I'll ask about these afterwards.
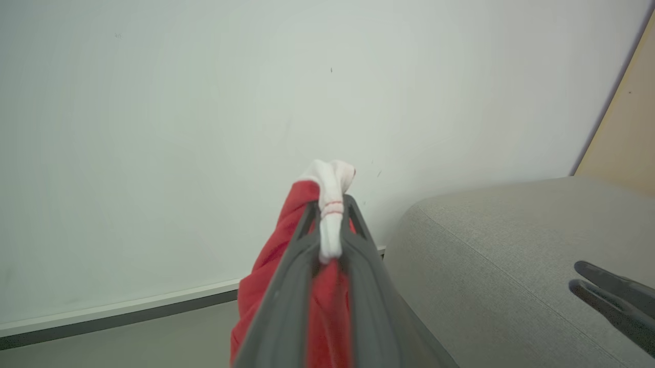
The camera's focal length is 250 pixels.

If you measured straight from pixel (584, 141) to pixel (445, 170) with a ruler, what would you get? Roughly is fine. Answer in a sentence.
The distance of pixel (584, 141) from pixel (445, 170) is about 89 centimeters.
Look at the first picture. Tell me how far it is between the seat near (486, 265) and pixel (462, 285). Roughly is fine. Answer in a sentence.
In the real scene, the seat near (486, 265) and pixel (462, 285) are separated by 6 centimeters, point to point.
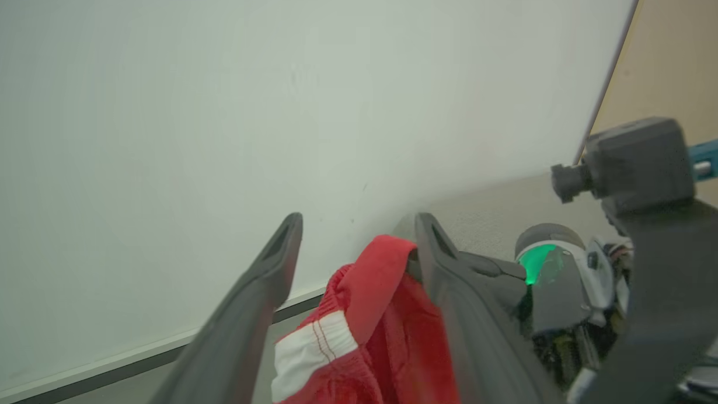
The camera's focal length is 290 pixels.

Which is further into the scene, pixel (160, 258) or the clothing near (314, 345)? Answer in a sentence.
Between pixel (160, 258) and the clothing near (314, 345), the more distant from the lens is pixel (160, 258).
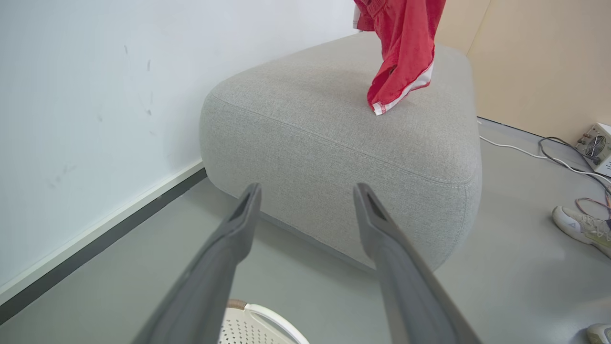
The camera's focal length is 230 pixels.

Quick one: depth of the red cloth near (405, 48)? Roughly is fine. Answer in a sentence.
Relative to the camera, the red cloth near (405, 48) sits at a depth of 33 centimeters.
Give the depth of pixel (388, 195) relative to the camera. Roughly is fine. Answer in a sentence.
The depth of pixel (388, 195) is 35 centimeters.
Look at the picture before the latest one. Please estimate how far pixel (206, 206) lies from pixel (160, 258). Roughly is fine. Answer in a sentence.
In the real scene, pixel (206, 206) and pixel (160, 258) are separated by 13 centimeters, point to point.
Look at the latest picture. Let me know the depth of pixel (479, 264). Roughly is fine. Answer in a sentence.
In camera coordinates, pixel (479, 264) has a depth of 59 centimeters.
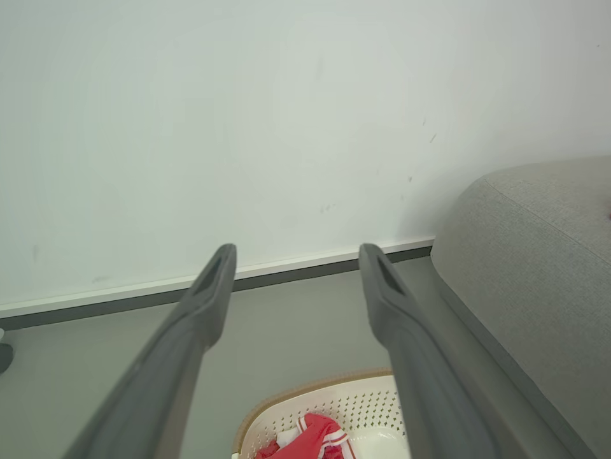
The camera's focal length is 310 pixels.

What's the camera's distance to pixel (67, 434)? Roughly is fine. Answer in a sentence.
From the viewpoint of this photo, pixel (67, 434) is 45 centimeters away.
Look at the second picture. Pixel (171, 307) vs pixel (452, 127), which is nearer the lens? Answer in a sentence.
Of pixel (171, 307) and pixel (452, 127), the camera is closer to pixel (171, 307).
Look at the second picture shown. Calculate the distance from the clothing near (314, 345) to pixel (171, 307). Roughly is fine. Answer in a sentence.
The distance from the clothing near (314, 345) to pixel (171, 307) is 57 centimeters.
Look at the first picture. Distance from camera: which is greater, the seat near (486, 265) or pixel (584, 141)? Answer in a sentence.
Ranking the seat near (486, 265) and pixel (584, 141) by depth, the farther comes out as pixel (584, 141).
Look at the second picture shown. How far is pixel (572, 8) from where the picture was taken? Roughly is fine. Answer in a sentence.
Pixel (572, 8) sits 86 centimeters from the camera.
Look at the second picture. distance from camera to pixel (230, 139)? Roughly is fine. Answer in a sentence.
The photo places pixel (230, 139) at a depth of 51 centimeters.
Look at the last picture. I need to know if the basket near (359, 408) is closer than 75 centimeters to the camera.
yes
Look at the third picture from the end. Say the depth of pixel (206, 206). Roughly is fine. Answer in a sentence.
The camera's distance to pixel (206, 206) comes out to 53 centimeters.
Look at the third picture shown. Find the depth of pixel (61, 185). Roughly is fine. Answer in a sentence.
By my estimate, pixel (61, 185) is 39 centimeters from the camera.
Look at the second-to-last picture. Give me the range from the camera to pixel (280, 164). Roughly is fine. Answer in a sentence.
The camera sees pixel (280, 164) at a depth of 41 centimeters.
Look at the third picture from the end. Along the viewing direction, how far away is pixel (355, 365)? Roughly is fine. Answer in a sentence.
The photo places pixel (355, 365) at a depth of 15 centimeters.
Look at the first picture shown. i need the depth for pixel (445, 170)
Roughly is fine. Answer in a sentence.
The camera's distance to pixel (445, 170) comes out to 79 centimeters.
